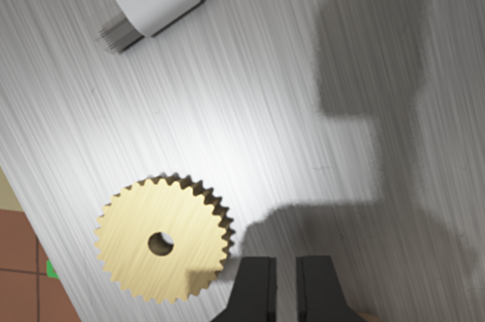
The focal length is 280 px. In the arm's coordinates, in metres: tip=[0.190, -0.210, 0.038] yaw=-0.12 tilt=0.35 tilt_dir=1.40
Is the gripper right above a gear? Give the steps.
Gear: at (145, 249)
Going straight down, the gripper lands at: (284, 238)
Offset right in the picture ≈ -0.057 m
Offset up in the picture ≈ 0.000 m
Picture right, in the arm's axes = (cos(yaw), sin(yaw)) = (cos(-0.12), sin(-0.12)) = (0.993, -0.120)
Picture up, in the arm's axes = (-sin(yaw), cos(yaw)) = (0.120, 0.993)
Move = offset right × picture right + offset up × picture up = -0.057 × (0.993, -0.120) + 0.000 × (0.120, 0.993) = (-0.057, 0.007) m
Goal = tip + move = (0.190, -0.210) + (-0.057, 0.007) = (0.133, -0.203) m
Distance to move = √((-0.057)² + 0.007²) = 0.057 m
Lined up (within 0.02 m)? 0.057 ≥ 0.02, so no
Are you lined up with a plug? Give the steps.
Plug: at (147, 1)
Going straight down, the gripper lands at: (284, 238)
Offset right in the picture ≈ -0.045 m
Offset up in the picture ≈ 0.093 m
Picture right, in the arm's axes = (cos(yaw), sin(yaw)) = (cos(-0.12), sin(-0.12)) = (0.993, -0.120)
Picture up, in the arm's axes = (-sin(yaw), cos(yaw)) = (0.120, 0.993)
Move = offset right × picture right + offset up × picture up = -0.045 × (0.993, -0.120) + 0.093 × (0.120, 0.993) = (-0.034, 0.098) m
Goal = tip + move = (0.190, -0.210) + (-0.034, 0.098) = (0.156, -0.112) m
Distance to move = √((-0.034)² + 0.098²) = 0.104 m
Lined up (within 0.02 m)? 0.104 ≥ 0.02, so no
